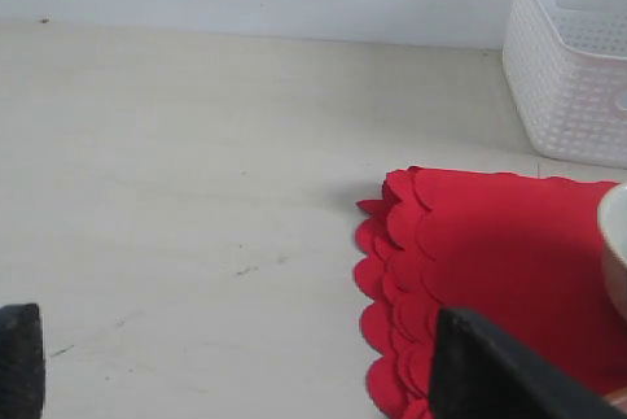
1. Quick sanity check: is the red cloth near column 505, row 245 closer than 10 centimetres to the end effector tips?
No.
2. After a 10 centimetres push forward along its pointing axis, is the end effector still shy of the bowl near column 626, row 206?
Yes.
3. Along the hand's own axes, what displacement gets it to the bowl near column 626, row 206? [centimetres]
Right 19.5 centimetres, then down 5.5 centimetres, then forward 20.0 centimetres.
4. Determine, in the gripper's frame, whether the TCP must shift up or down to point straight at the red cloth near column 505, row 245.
Down.
